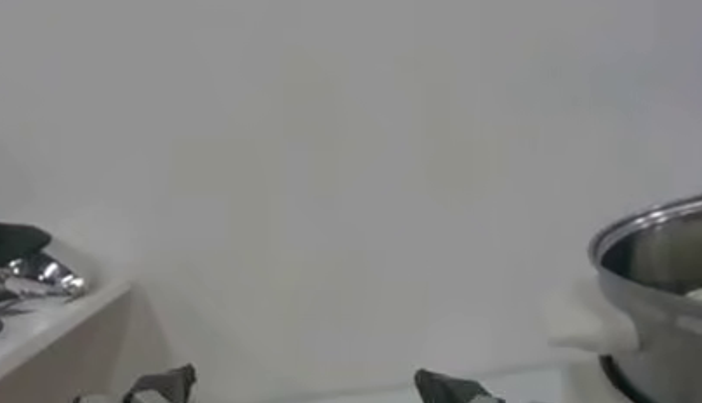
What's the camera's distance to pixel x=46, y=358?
75.3 centimeters
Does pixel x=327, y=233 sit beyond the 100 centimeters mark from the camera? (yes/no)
No
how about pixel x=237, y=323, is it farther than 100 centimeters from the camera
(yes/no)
No
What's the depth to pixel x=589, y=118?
66.9 centimeters
